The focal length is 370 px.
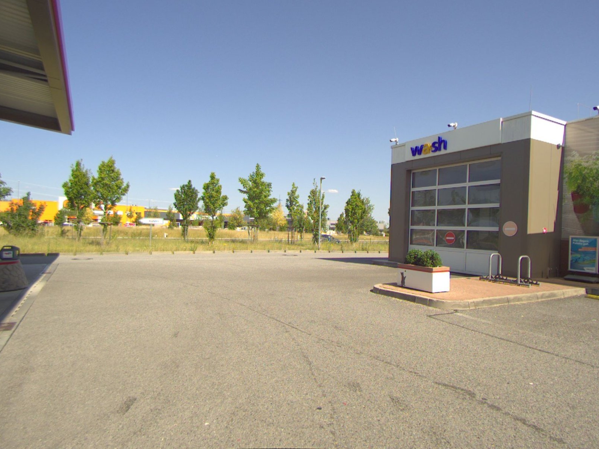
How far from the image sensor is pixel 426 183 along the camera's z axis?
15749 millimetres

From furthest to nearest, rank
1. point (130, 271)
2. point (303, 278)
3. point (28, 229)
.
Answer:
point (28, 229) → point (130, 271) → point (303, 278)

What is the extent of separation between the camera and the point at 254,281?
30.2 feet

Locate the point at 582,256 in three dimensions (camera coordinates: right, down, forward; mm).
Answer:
(7534, 824, 10195)

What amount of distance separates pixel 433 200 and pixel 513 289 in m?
5.64

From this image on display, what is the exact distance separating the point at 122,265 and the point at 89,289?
4731mm

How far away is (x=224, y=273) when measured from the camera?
34.5 ft

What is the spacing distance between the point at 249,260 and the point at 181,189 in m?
20.2

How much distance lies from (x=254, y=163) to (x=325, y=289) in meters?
23.7

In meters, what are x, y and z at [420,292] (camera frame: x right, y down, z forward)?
(2.31, 1.26, 7.19)

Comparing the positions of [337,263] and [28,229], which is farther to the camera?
[28,229]

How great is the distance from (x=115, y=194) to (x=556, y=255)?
863 inches

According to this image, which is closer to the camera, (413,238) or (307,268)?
(307,268)

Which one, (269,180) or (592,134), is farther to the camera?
(269,180)

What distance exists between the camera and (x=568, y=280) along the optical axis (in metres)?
9.53

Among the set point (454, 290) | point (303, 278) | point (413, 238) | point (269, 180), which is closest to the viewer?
point (454, 290)

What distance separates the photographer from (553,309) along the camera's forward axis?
685 centimetres

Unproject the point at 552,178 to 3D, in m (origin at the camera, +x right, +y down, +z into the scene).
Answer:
(7.30, -1.27, 11.04)

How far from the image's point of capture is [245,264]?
42.6ft

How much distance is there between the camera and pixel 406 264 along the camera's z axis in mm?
8113

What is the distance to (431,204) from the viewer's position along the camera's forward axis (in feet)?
43.3

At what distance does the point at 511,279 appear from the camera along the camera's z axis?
901 centimetres

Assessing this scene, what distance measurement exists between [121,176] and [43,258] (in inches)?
387
